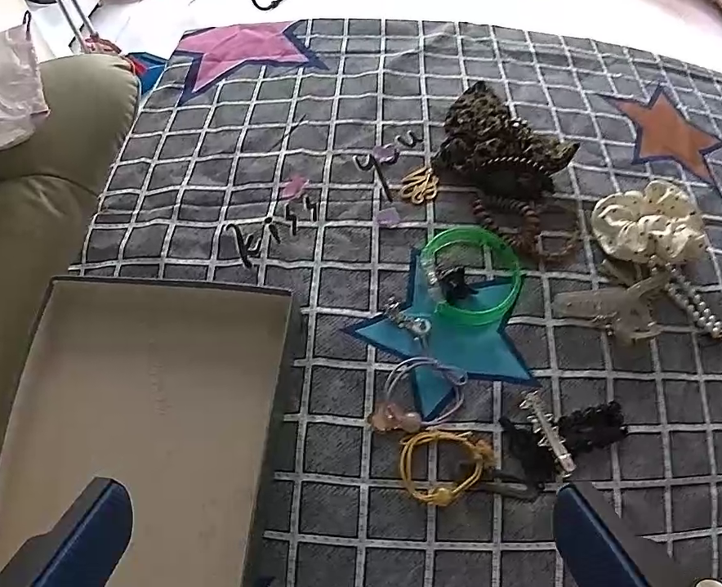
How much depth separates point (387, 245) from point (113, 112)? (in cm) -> 24 cm
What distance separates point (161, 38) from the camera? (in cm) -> 155 cm
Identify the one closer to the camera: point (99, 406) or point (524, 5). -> point (99, 406)
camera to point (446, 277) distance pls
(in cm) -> 36 cm
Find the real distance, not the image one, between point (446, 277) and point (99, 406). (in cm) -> 27 cm
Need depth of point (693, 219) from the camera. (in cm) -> 34 cm
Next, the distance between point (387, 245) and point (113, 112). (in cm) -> 50 cm
